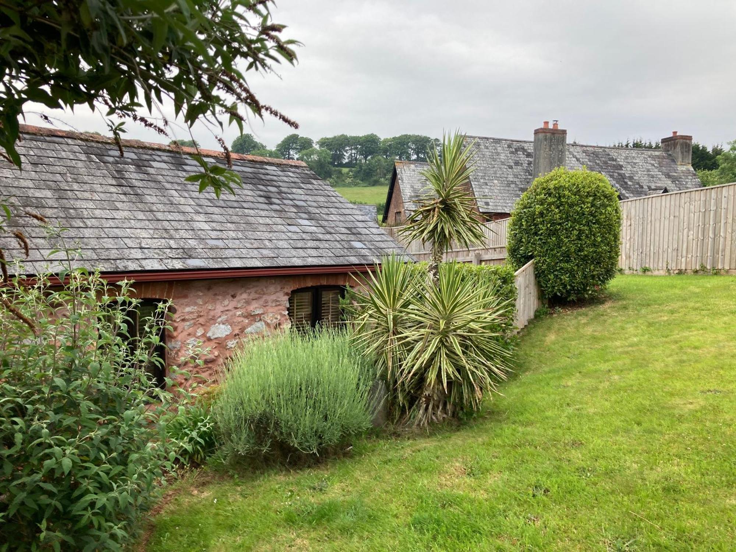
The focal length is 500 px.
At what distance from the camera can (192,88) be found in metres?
1.80

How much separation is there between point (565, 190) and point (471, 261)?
4.11 metres

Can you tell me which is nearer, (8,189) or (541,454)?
(541,454)

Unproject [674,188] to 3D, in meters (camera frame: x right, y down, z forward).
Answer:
(16.86, -4.83, 27.67)

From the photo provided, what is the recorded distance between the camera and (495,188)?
25.9 m

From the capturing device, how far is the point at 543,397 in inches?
283

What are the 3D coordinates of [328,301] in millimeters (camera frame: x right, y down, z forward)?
(-770, 491, 9789)

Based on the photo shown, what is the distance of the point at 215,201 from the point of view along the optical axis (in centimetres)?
943

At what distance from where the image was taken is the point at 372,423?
273 inches

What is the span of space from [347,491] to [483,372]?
2.40 meters

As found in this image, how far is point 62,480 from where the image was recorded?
3.74m

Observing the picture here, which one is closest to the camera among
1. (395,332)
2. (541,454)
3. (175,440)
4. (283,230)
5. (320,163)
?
(175,440)

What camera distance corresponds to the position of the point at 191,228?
8.41 meters

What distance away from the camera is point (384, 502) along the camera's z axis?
482 centimetres

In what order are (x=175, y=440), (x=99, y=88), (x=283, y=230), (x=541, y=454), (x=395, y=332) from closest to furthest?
1. (x=99, y=88)
2. (x=175, y=440)
3. (x=541, y=454)
4. (x=395, y=332)
5. (x=283, y=230)

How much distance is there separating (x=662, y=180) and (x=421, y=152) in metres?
45.1

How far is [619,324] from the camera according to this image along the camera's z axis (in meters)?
9.77

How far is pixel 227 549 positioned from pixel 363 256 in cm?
611

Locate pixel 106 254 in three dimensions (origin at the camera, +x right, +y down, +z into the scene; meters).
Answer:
(-3.64, -0.30, 7.00)

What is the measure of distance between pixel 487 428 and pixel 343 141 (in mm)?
72670

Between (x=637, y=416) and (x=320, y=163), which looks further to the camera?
(x=320, y=163)

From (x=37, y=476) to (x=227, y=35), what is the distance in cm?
303
